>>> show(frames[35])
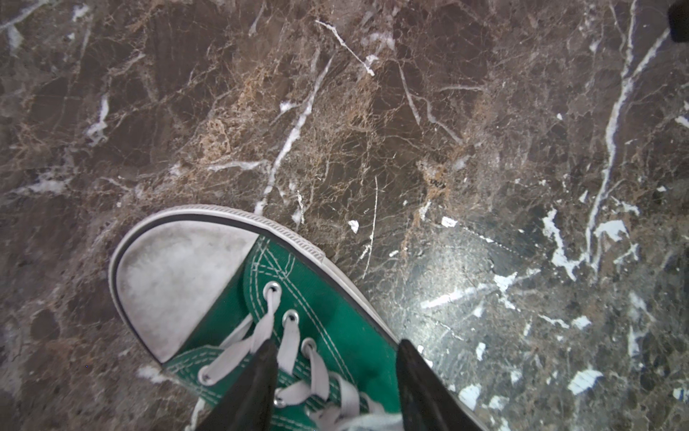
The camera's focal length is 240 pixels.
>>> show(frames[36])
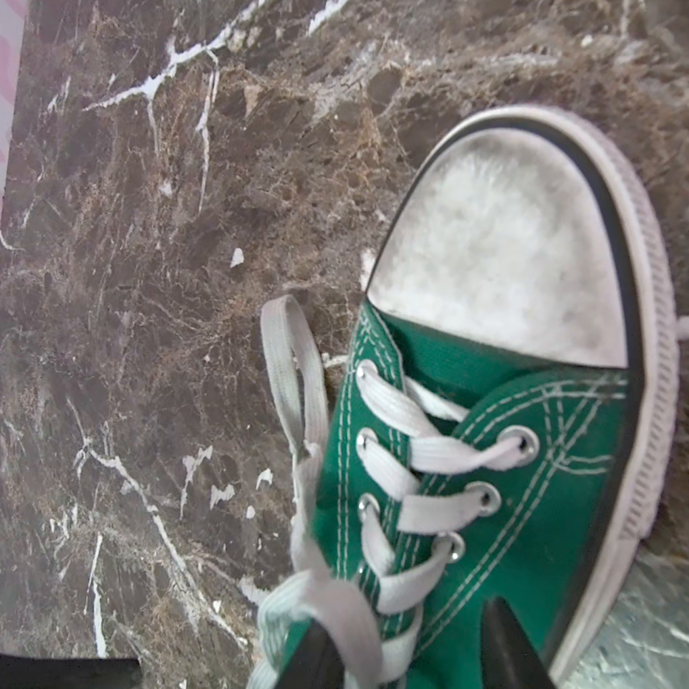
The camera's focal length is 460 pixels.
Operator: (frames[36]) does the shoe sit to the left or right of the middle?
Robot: right
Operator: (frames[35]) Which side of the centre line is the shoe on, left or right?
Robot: left
